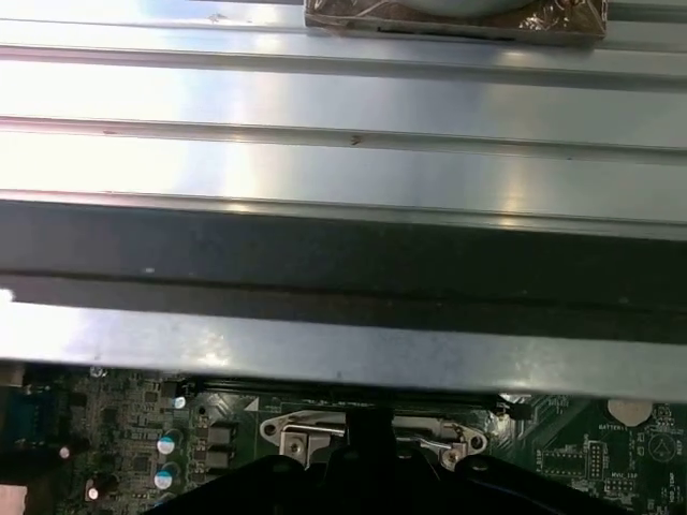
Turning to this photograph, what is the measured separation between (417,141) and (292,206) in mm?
76

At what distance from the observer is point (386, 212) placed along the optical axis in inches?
8.89

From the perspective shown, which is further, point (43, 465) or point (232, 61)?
point (232, 61)

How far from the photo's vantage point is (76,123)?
0.23m

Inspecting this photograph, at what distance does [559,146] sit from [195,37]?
0.21 meters

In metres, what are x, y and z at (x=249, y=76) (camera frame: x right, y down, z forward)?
(-0.050, -0.101, 0.231)

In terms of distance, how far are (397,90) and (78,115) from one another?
174 millimetres

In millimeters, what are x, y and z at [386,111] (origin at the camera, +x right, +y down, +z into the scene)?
(25, -82, 230)

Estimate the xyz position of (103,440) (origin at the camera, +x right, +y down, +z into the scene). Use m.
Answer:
(-0.109, 0.082, 0.194)

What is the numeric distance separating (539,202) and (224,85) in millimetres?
180

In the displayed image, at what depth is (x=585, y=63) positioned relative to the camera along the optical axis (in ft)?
0.75

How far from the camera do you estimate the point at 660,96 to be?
0.745 feet

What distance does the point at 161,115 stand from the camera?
0.23 metres

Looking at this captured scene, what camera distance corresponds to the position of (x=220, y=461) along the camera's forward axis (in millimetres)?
189

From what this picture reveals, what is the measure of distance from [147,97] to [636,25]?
268 millimetres

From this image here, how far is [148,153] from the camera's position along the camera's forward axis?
22.8 cm

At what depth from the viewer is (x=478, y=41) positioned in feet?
0.75

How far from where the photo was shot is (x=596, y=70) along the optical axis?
0.23 metres

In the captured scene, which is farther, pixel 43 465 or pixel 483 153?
pixel 483 153

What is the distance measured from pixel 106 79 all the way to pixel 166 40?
0.04m
